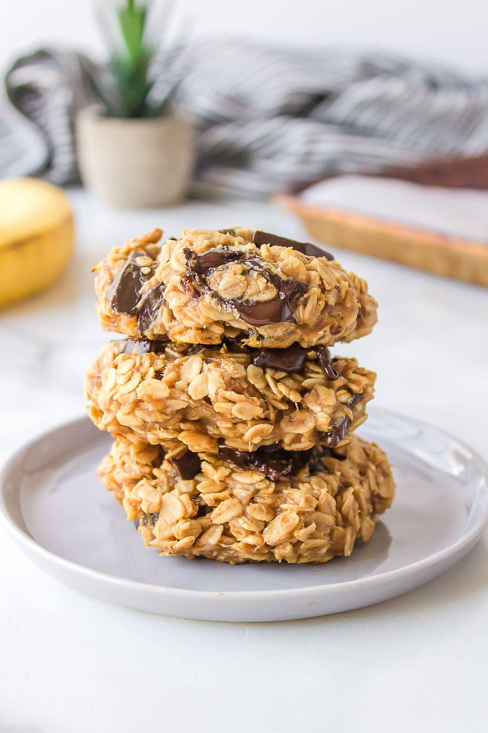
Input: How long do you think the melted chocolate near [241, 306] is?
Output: 0.032 m
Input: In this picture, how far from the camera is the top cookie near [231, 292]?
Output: 0.317 m
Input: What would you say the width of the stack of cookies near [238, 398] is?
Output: 0.082 m
